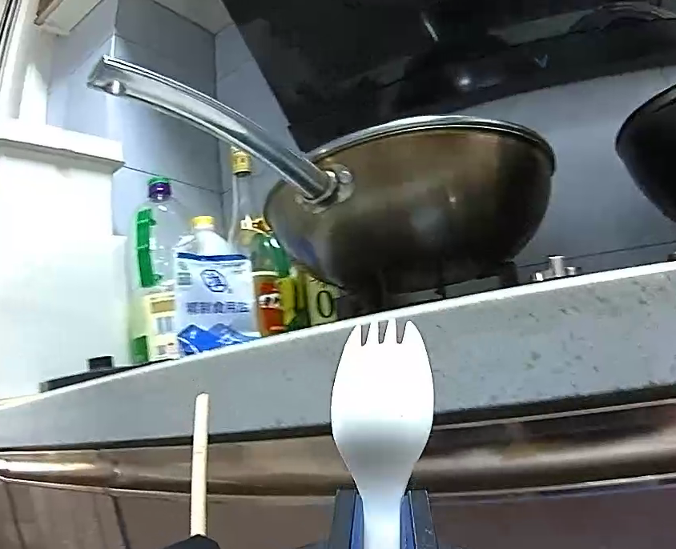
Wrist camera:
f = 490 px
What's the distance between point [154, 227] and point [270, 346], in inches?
17.4 in or so.
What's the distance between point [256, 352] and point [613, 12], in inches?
28.5 in or so.
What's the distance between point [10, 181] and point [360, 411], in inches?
24.1 in or so.
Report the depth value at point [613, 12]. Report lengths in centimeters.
58.9 cm, roughly.
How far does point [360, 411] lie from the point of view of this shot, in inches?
I'd estimate 4.6 in.
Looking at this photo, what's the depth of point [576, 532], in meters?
That's 0.159 m.
